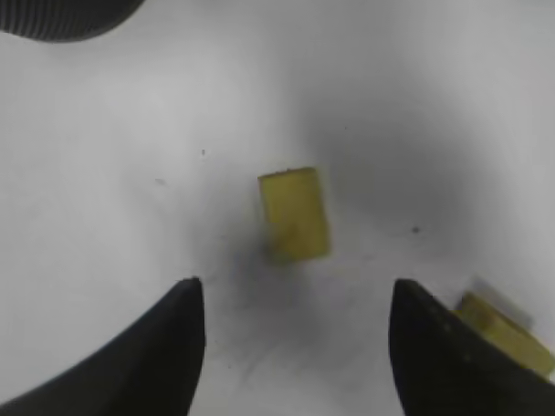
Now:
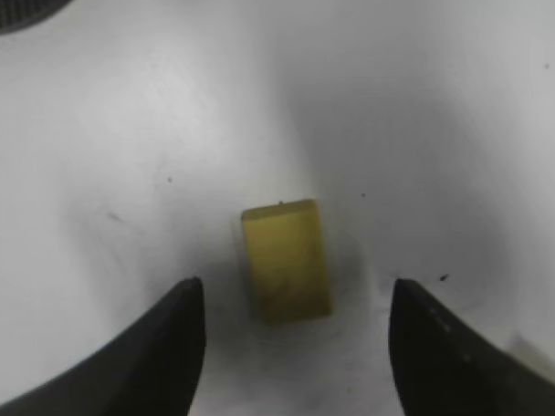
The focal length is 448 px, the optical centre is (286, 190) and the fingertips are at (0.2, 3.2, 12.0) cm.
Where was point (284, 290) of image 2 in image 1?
[291, 237]
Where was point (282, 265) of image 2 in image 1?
[290, 216]
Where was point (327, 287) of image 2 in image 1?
[326, 234]
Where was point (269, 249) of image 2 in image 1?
[281, 203]
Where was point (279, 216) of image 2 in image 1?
[288, 178]
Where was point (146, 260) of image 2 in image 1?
[185, 216]
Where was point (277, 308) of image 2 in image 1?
[285, 252]
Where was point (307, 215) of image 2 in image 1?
[309, 179]
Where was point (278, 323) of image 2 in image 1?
[287, 262]
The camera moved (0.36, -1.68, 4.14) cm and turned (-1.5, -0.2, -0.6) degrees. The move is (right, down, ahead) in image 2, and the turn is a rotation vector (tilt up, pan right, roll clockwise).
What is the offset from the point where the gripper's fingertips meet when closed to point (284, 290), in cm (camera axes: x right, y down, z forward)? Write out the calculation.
In image 1: (291, 237)
Lens distortion: small
Corrected for the turn = (291, 237) rotated by (1.5, 0.2, 0.6) degrees = (292, 225)
Disparity in y = 225 - 290 = -65 px
Pixels from centre = 225 - 190 = 35 px
Depth = (focal length * move down - pixels from centre * move ahead) / disparity = (448 * (-1.68) - 35 * 4.14) / (-65) = (-752.64 - 144.9) / (-65) = -897.54 / (-65) = 13.8 cm
Right of the camera = (x - centre x) * depth / focal length = (284 - 286) * 13.8 / 448 = -0.1 cm
Down from the camera = (y - centre y) * depth / focal length = (290 - 190) * 13.8 / 448 = 3.1 cm
From the fingertips = (right, down, depth) - fingertips = (-0.1, 3.1, 13.8) - (0.2, 3.2, 12.0) = (-0.3, -0.1, 1.8) cm
Between the fingers? no
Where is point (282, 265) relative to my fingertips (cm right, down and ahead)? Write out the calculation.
In image 1: (290, 216)
Lens distortion: small
Corrected for the turn = (290, 216) rotated by (1.5, 0.2, 0.6) degrees = (291, 204)
Disparity in y = 204 - 265 = -61 px
Pixels from centre = 204 - 190 = 14 px
Depth = (focal length * move down - pixels from centre * move ahead) / disparity = (448 * (-1.68) - 14 * 4.14) / (-61) = (-752.64 - 57.96) / (-61) = -810.6 / (-61) = 13.3 cm
Right of the camera = (x - centre x) * depth / focal length = (282 - 286) * 13.3 / 448 = -0.1 cm
Down from the camera = (y - centre y) * depth / focal length = (265 - 190) * 13.3 / 448 = 2.2 cm
From the fingertips = (right, down, depth) - fingertips = (-0.1, 2.2, 13.3) - (0.2, 3.2, 12.0) = (-0.3, -1.0, 1.3) cm
Between the fingers? no
